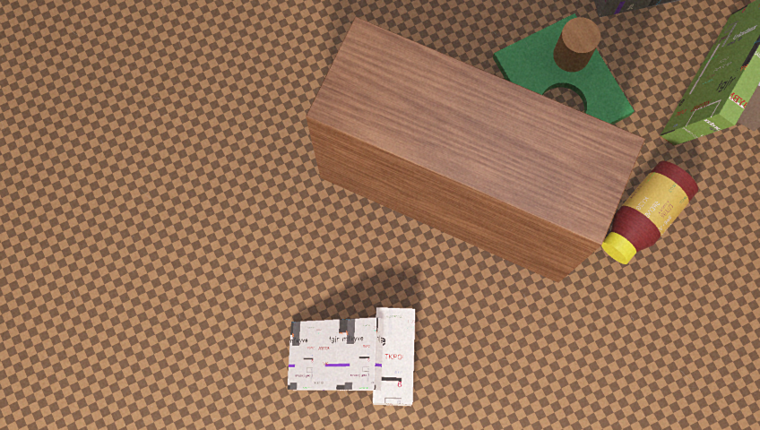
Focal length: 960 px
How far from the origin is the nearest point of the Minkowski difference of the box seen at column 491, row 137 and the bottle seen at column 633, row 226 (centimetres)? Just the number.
2.0
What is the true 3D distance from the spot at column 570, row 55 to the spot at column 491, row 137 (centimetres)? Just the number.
20.6
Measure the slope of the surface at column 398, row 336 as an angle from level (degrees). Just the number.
0
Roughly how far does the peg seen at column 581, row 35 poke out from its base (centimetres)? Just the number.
4.8
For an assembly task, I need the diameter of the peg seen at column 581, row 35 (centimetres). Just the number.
3.6
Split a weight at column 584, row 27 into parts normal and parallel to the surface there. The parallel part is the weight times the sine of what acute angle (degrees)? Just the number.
0
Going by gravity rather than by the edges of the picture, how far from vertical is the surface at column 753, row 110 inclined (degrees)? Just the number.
0
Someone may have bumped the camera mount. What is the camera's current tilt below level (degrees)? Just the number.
77
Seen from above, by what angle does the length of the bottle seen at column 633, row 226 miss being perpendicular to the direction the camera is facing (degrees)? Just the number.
49
